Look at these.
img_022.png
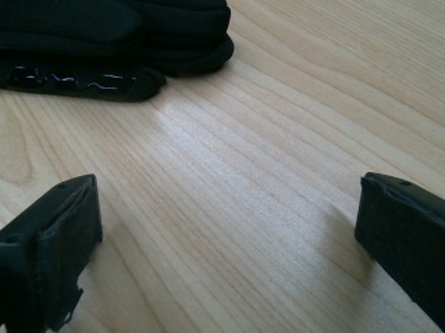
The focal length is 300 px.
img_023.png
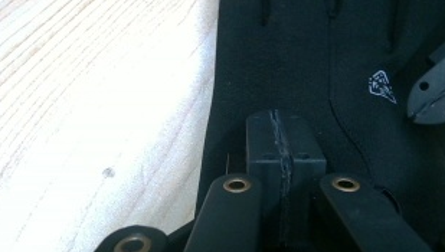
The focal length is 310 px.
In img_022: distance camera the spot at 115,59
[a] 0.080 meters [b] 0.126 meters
b
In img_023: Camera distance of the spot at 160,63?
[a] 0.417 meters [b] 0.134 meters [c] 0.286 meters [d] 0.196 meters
b
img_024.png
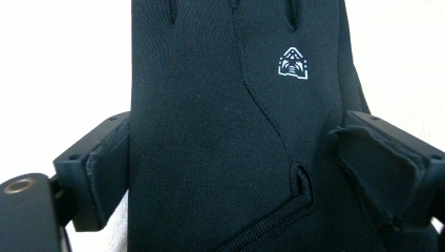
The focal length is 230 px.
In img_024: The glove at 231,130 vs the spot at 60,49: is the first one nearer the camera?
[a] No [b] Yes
b
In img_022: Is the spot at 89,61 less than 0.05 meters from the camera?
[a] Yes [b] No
b
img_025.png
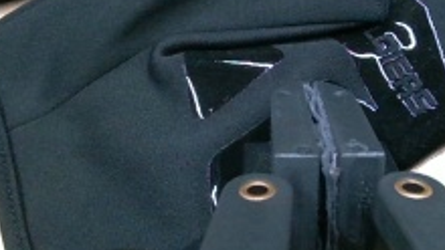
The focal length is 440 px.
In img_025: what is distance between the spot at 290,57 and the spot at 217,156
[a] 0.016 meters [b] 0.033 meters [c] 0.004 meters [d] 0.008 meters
b
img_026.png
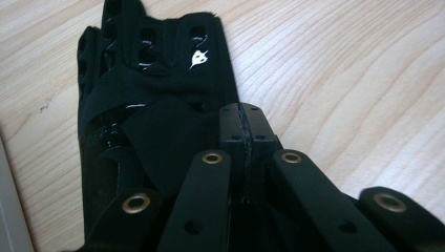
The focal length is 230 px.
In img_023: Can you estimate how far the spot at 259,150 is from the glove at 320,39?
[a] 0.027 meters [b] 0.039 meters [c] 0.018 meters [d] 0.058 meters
d
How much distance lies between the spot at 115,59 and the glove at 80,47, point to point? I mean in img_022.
0.015 meters
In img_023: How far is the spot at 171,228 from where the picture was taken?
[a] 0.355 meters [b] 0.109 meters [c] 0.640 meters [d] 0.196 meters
b
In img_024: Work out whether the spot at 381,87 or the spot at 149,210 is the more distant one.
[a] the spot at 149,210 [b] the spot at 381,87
b
